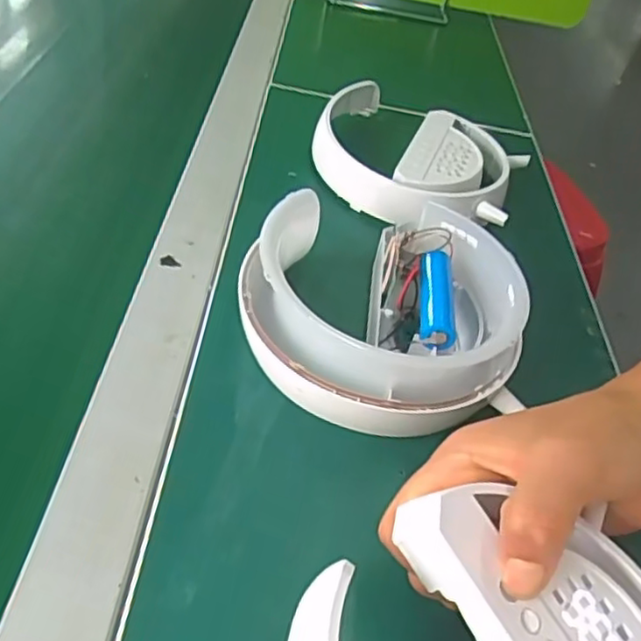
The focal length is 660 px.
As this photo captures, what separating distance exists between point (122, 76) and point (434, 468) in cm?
123.1

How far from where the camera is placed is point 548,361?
40.3cm

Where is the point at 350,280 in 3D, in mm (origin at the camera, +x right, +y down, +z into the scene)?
(19, -25, 420)

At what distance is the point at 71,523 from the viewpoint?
26.9cm

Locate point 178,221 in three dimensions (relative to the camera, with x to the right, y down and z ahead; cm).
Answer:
(-9.0, -6.3, 42.2)

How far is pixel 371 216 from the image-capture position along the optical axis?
1.537 ft

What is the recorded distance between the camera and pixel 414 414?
31.7 cm

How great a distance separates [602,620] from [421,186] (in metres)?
0.301

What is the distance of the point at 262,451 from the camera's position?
0.313m

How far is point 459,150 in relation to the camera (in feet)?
1.662

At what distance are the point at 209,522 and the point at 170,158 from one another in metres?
1.213

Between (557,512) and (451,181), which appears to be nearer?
(557,512)

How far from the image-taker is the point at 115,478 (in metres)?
0.290

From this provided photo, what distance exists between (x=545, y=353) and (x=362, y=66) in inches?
21.52

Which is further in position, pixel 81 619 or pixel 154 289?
pixel 154 289

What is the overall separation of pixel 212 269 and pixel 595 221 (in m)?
0.801

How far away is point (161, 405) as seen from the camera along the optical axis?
324 mm

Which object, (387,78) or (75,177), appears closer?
(387,78)

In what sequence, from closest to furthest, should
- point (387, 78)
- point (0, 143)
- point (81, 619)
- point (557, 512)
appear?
point (557, 512) < point (81, 619) < point (387, 78) < point (0, 143)

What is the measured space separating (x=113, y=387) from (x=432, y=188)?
0.841 feet

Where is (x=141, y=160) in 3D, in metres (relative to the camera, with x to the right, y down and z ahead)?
(-0.361, -0.322, 1.339)

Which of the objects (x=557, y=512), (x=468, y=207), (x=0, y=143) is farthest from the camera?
(x=0, y=143)

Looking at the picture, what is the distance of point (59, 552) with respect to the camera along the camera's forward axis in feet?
0.850
